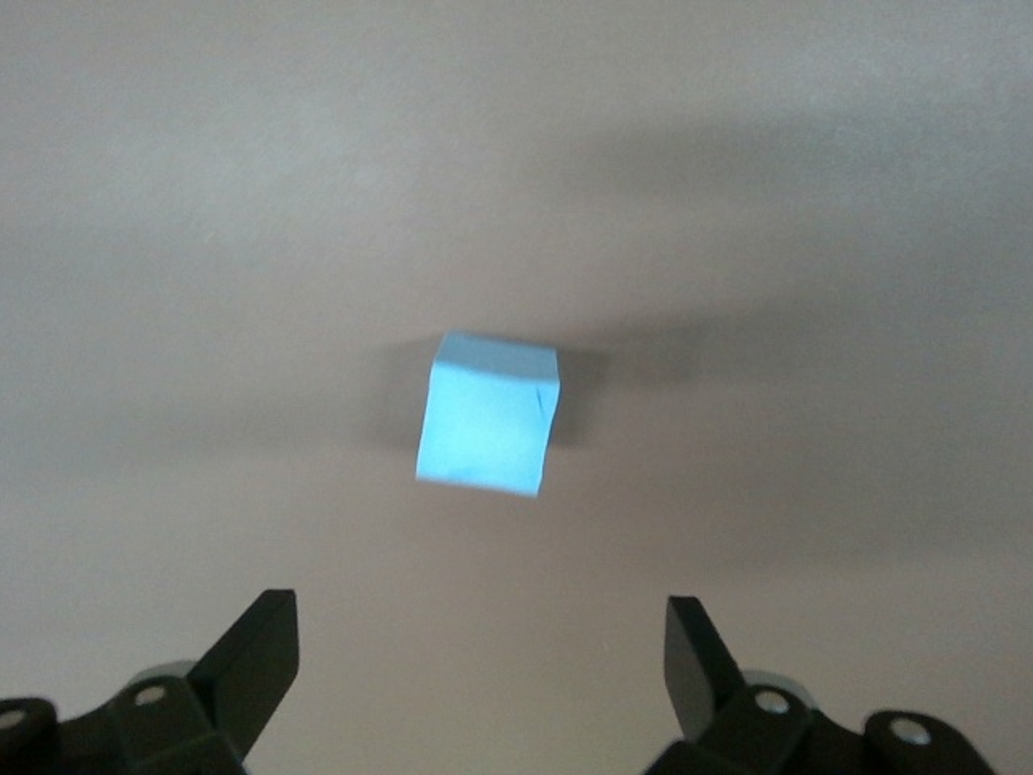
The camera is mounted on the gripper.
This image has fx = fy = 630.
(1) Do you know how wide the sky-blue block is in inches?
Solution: ~2.3 inches.
